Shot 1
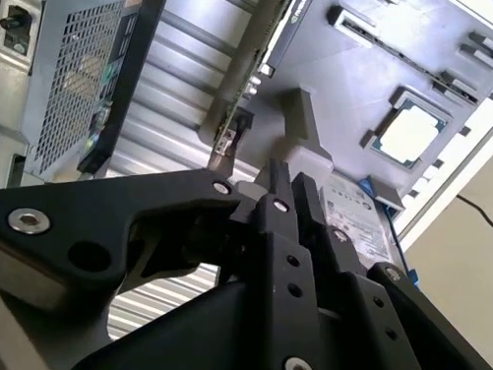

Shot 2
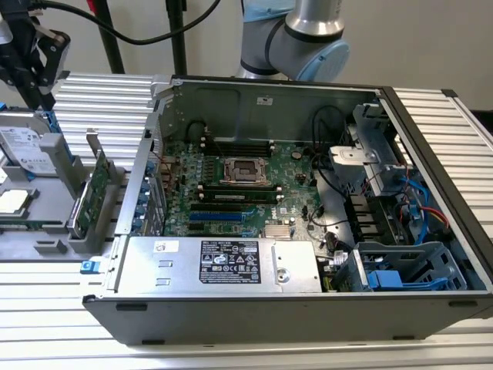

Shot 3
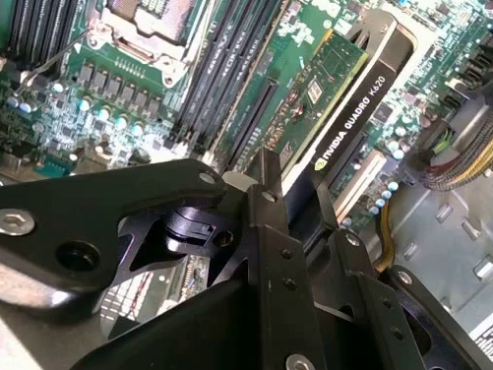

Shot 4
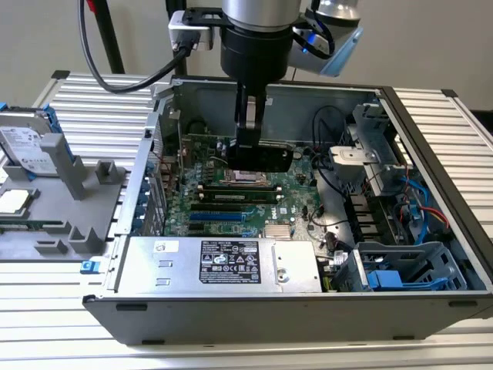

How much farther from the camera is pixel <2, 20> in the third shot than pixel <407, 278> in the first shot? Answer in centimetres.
16.5
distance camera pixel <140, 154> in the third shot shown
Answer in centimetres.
32.0
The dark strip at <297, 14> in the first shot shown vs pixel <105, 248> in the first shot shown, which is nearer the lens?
pixel <105, 248> in the first shot shown
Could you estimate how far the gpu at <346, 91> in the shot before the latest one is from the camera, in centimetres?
13.0
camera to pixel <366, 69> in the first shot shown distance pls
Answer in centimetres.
33.5
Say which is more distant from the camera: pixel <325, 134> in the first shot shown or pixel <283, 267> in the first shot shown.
pixel <325, 134> in the first shot shown
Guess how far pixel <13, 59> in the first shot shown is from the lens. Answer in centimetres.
18.5
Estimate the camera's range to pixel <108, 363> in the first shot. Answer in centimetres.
5.7
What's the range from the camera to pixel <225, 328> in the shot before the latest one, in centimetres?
7.2
